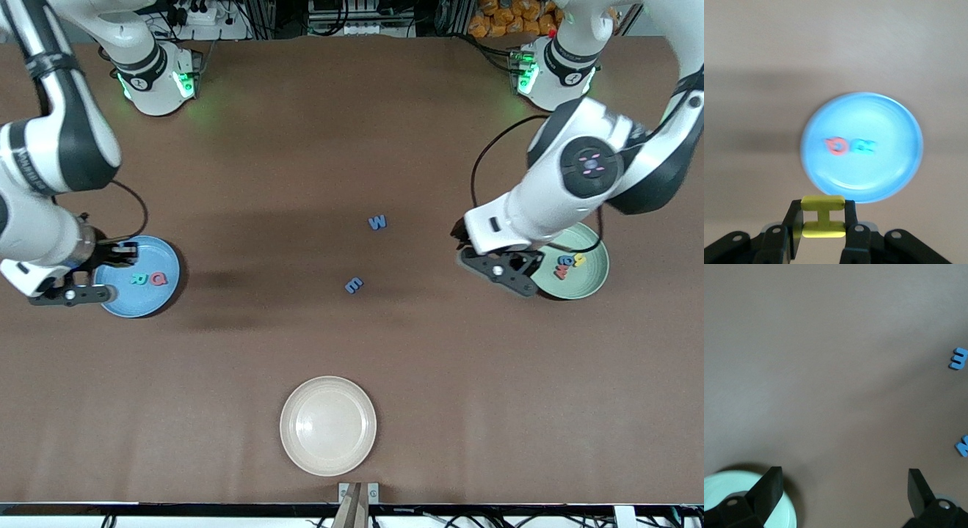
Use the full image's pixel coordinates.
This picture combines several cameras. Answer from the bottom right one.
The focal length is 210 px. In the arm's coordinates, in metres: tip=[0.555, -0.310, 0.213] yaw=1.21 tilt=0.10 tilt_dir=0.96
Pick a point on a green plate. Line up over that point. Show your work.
Green plate: at (714, 487)
Spot straight below the gripper: (841, 419)
Offset right in the picture: about -0.225 m
Offset up in the picture: about -0.111 m
Picture right, in the arm's axes = (cos(yaw), sin(yaw)) = (cos(1.21), sin(1.21)) = (0.353, 0.936)
Picture up, in the arm's axes = (-sin(yaw), cos(yaw)) = (-0.936, 0.353)
Move = offset right * picture right + offset up * picture up = -0.225 * (0.353, 0.936) + (-0.111) * (-0.936, 0.353) = (0.024, -0.250) m
New position = tip + move = (0.555, -0.310) + (0.024, -0.250) = (0.579, -0.560) m
Length of the move = sqrt(0.024^2 + (-0.250)^2) = 0.251 m
Already lined up (within 0.02 m)? 0.251 >= 0.02, so no
